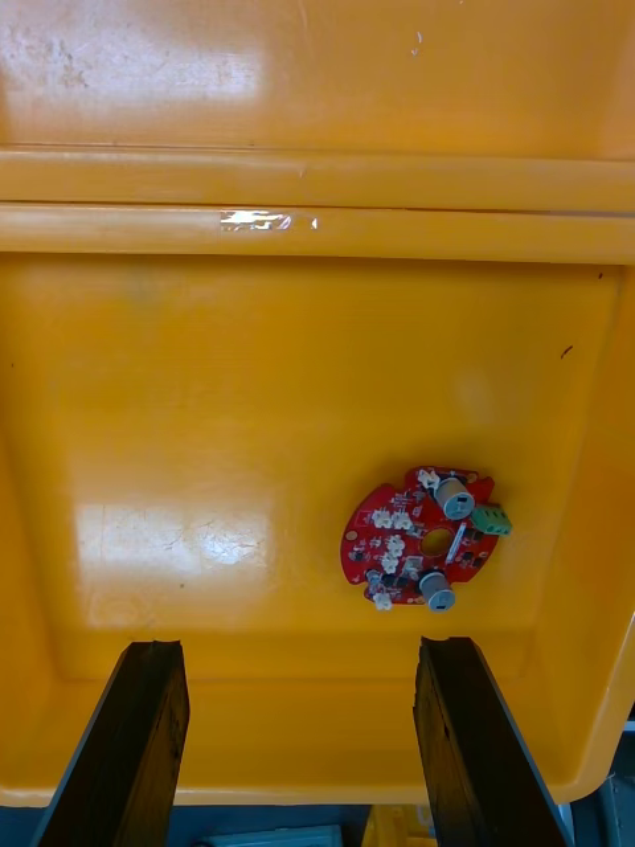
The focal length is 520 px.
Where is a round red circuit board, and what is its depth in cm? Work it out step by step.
Position in the image: (390, 539)
Edges: (344, 534), (495, 534)
Span in pixels = 495 - 344 = 151 px
Actual span: about 8.2 cm
Distance from the camera = focal length * actual span / span in pixels = 520 * 8.2 / 151 = 28.2 cm
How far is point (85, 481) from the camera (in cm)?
27.2
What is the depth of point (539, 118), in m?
0.210
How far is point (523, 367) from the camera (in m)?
0.252
